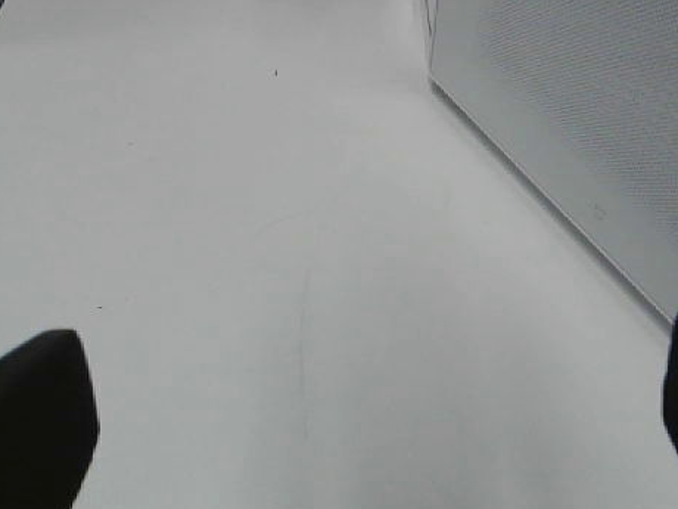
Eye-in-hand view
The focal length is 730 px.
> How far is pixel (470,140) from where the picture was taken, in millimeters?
About 506 mm from the camera.
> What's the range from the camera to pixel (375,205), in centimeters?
That's 47.1 cm.
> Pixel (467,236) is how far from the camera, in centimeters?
45.3 cm from the camera.
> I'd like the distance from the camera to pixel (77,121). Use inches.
20.6 in from the camera.
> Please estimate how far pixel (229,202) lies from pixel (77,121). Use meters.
Around 0.137 m.
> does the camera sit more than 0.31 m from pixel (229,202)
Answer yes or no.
Yes
